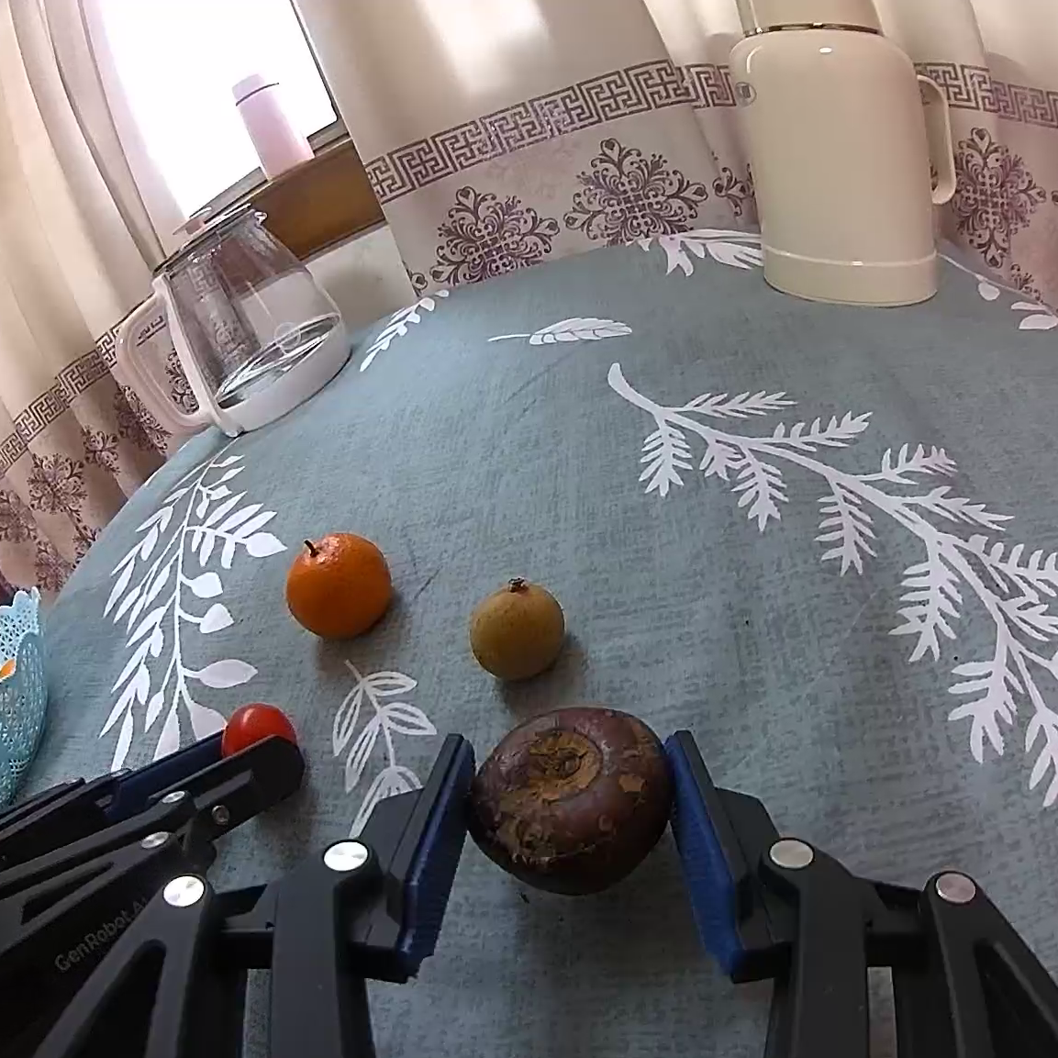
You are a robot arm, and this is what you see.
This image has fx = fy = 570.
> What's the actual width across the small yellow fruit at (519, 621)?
About 2.8 cm.
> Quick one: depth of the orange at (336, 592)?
About 18.8 cm.
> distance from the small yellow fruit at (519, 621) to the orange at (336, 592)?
About 7.6 cm.
